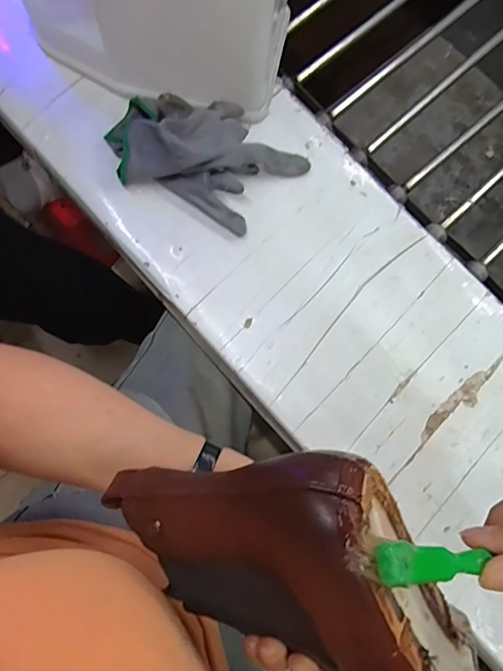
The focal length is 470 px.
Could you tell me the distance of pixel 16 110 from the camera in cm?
48.0

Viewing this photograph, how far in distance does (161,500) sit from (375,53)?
0.565 m

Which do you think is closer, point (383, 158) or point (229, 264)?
point (229, 264)

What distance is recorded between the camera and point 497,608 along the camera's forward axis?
0.395 meters

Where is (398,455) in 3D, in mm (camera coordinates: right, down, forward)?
(130, 106, 416)

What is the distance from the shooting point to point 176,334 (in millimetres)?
509

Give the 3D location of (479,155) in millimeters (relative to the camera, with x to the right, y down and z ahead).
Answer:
(345, -273, 711)

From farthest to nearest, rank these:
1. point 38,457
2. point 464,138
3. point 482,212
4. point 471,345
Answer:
point 482,212
point 464,138
point 471,345
point 38,457

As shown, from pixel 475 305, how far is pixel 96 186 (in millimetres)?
381

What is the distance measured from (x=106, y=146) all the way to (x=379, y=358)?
0.333 meters

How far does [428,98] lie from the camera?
539 mm

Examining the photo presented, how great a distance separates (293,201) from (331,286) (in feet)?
0.306

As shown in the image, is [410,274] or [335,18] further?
[335,18]

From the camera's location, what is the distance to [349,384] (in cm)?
42.7

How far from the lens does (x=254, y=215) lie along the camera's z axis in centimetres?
45.3

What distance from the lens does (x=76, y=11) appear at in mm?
428

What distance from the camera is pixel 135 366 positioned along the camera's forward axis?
530 millimetres

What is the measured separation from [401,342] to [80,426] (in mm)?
291

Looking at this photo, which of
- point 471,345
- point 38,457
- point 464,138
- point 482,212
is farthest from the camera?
point 482,212

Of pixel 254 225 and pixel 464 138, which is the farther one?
pixel 464 138

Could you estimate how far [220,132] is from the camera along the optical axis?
0.427 m

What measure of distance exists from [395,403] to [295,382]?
0.093 metres

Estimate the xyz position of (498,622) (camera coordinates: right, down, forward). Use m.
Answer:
(0.206, 0.240, 0.392)
